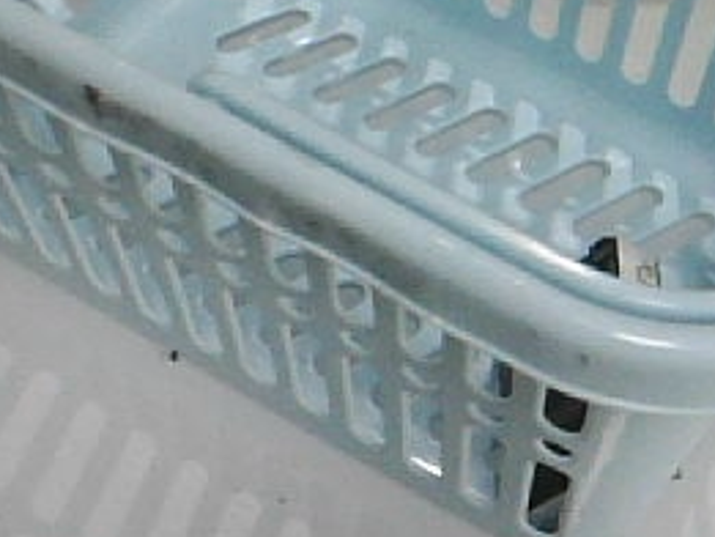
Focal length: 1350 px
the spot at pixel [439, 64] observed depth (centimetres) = 51.0
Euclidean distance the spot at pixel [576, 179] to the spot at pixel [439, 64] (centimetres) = 7.1
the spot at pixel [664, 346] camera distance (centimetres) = 23.4
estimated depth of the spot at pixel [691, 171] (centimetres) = 48.0
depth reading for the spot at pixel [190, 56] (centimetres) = 51.1
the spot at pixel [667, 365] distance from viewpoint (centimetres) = 23.6
